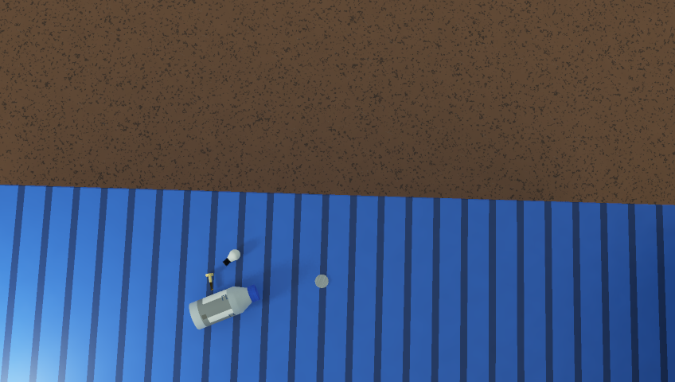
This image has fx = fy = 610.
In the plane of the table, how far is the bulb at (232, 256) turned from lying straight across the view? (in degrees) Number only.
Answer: 42
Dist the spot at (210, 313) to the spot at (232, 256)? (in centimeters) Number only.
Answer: 11
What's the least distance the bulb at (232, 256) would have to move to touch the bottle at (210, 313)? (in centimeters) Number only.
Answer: 4
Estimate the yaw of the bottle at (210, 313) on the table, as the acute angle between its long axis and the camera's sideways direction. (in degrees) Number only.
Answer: 21
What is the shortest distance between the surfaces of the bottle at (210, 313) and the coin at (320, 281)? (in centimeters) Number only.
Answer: 10
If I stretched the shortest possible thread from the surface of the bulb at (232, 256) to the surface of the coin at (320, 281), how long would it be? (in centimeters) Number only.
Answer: 15
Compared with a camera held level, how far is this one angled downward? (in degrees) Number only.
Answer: 83
